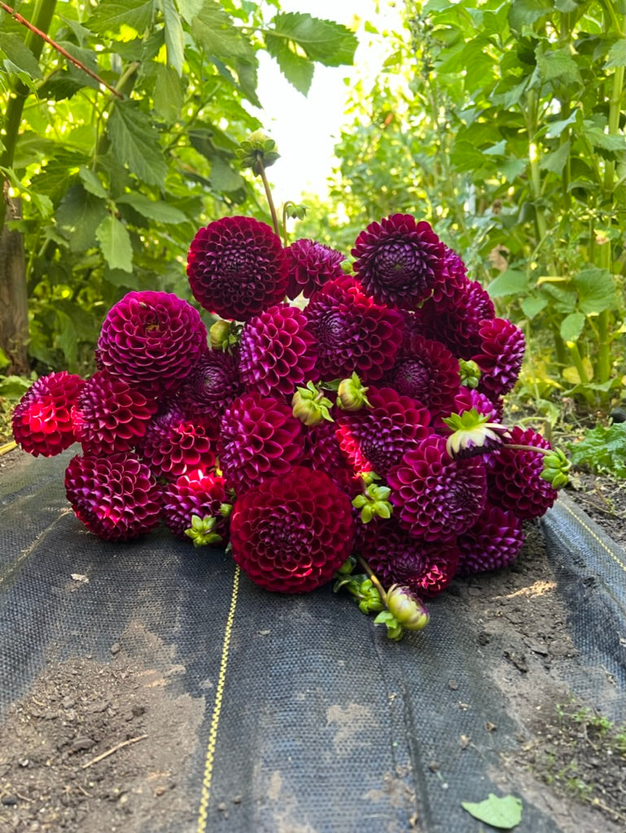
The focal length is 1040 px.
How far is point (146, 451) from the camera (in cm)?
70.5
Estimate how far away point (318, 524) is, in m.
0.626
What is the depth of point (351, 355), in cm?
66.6
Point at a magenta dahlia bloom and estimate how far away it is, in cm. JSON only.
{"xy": [291, 530], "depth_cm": 62.5}
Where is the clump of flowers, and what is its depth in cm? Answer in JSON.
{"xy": [308, 413], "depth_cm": 64.4}
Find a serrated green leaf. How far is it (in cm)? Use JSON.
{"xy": [137, 142], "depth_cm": 93.0}
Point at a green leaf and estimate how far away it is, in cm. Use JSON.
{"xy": [316, 37], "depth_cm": 93.2}
